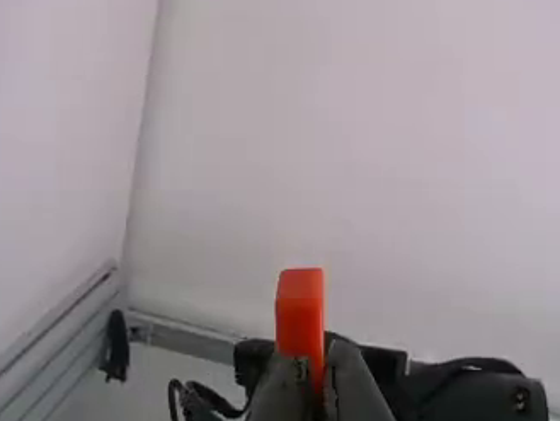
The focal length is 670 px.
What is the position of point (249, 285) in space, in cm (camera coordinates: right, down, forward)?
(-4.6, 11.4, 105.4)

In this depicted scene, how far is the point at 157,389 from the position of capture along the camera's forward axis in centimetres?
109.8

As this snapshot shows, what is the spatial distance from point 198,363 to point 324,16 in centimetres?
56.5

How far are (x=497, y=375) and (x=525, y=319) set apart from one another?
2.492 feet

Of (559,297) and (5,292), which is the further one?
(559,297)

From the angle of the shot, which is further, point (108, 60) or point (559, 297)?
point (559, 297)

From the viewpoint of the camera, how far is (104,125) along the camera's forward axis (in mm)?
872

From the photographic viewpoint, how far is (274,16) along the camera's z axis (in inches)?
36.49

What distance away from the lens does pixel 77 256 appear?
895 millimetres

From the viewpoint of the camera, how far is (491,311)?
0.995m

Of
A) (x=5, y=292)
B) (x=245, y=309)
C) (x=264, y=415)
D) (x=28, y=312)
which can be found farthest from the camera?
(x=245, y=309)

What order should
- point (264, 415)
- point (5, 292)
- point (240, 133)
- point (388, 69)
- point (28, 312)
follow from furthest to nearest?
point (240, 133) → point (388, 69) → point (28, 312) → point (5, 292) → point (264, 415)

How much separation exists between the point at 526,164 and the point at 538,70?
0.436 feet

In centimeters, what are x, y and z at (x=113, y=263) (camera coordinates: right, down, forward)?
(-25.0, 7.7, 102.9)

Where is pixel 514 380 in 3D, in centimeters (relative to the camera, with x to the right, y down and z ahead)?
(9.9, 7.1, 28.1)

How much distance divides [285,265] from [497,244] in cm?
31.9

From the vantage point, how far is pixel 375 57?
91.7 centimetres

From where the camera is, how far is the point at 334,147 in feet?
3.169

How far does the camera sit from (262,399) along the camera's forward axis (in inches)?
3.12

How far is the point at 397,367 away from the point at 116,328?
74.0 cm

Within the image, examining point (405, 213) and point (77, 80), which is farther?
point (405, 213)

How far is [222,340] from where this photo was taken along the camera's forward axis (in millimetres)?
1042

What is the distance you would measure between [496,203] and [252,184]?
0.358 meters
